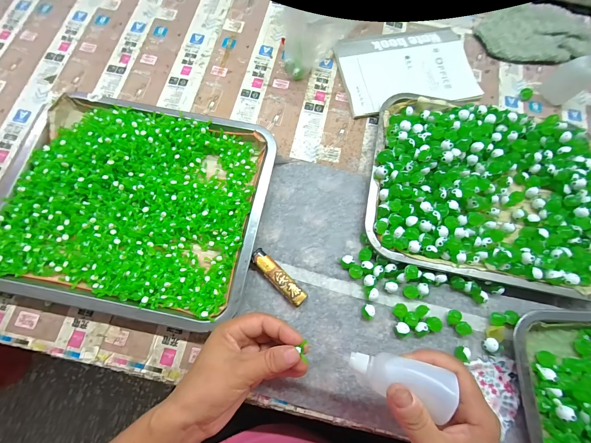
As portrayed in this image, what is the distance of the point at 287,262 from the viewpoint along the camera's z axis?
34.1cm

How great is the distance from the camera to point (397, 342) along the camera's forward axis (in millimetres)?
322

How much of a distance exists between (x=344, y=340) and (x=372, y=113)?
30.5 cm

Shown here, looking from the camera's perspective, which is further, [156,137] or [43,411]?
[43,411]

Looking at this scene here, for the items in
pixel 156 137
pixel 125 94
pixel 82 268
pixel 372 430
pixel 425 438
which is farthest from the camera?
pixel 125 94

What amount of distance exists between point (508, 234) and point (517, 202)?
0.153 ft

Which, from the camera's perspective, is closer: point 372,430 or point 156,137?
point 372,430

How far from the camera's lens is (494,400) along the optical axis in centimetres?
30.4

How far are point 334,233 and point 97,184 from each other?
0.980 ft

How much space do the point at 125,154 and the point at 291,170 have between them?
20.6cm

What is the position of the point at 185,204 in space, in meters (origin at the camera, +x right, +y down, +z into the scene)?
(-0.134, -0.020, 0.342)

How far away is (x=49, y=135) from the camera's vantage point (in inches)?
14.14

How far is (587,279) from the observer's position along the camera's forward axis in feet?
1.07

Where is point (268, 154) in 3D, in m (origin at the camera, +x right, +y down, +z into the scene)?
(-0.035, -0.086, 0.360)

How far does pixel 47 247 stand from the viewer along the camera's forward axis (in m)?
0.33

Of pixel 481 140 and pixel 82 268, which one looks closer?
pixel 82 268

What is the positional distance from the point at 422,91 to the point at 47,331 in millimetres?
570

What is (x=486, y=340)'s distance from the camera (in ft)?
1.04

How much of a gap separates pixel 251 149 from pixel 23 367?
114.4 cm

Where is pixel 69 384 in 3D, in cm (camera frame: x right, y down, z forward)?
(-72.6, 52.5, 89.9)

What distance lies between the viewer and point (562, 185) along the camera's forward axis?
0.36 meters

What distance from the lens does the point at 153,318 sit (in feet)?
0.98

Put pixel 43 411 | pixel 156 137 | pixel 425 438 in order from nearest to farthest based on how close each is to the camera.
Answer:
pixel 425 438, pixel 156 137, pixel 43 411
